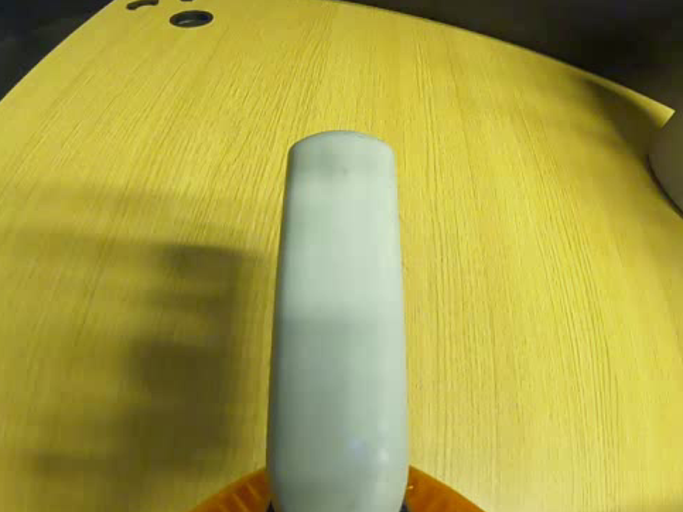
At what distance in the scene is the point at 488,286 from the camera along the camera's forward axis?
318 millimetres

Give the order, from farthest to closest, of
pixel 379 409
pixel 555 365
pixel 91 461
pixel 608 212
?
pixel 608 212 → pixel 555 365 → pixel 91 461 → pixel 379 409

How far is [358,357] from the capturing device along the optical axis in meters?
0.112

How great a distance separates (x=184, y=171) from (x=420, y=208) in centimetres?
18.6

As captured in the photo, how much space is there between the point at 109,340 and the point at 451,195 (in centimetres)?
28.5

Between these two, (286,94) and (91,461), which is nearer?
(91,461)

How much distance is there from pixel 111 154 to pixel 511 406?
1.190ft

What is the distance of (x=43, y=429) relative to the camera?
0.202 meters

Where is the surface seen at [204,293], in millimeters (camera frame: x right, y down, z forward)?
(-85, 26, 272)

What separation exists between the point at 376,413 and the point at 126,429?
0.181 m

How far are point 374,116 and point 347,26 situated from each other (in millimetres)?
200

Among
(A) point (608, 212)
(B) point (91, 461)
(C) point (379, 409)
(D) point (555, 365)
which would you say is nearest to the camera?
(C) point (379, 409)

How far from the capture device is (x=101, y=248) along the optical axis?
0.275 m

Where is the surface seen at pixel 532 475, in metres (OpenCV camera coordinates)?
(0.124, 0.159, 0.240)

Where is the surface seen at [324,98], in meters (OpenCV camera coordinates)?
(-0.015, -0.169, 0.404)

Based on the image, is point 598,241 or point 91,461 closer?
point 91,461

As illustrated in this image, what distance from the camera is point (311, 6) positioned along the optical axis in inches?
20.15

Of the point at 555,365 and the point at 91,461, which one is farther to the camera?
the point at 555,365

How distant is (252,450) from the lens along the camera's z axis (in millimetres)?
224

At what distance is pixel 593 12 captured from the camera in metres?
0.466

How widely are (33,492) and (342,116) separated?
407mm

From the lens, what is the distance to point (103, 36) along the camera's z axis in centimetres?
41.6

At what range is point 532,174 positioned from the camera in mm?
403
